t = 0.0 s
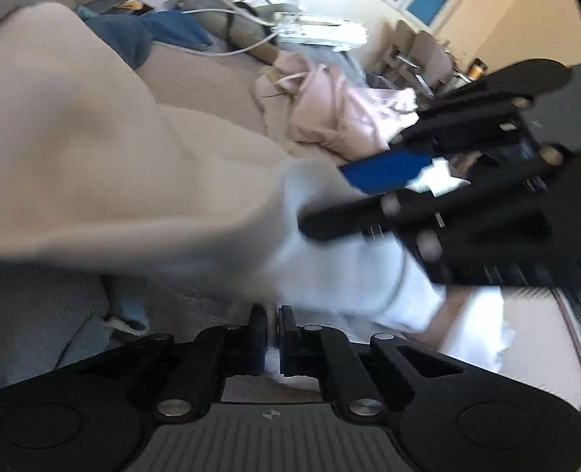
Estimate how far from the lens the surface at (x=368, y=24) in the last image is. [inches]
~113.4 in.
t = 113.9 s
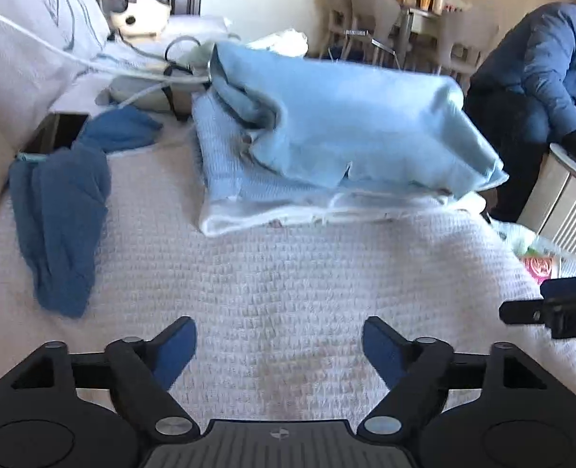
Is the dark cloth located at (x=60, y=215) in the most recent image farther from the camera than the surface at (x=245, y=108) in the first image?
No.
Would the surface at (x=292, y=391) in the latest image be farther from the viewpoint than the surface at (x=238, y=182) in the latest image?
No.
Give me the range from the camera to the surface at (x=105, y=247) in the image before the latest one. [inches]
~3.5 in.
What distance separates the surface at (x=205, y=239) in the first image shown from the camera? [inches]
~4.0 in.
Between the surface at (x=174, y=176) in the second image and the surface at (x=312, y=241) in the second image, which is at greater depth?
The surface at (x=174, y=176) in the second image.
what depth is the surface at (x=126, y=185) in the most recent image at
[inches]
~13.8 in.
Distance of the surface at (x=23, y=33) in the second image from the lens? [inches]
~16.0 in.
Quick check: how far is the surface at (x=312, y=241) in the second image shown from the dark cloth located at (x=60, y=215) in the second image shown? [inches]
~8.8 in.
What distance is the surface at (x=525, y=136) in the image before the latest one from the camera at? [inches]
~4.0 in.
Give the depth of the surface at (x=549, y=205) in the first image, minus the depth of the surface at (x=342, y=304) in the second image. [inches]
-8.1 in.
